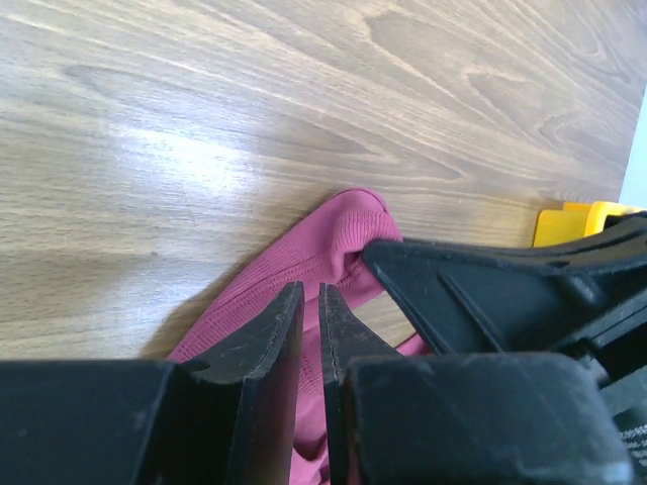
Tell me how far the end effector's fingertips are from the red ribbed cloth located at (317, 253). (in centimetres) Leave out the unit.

5.4

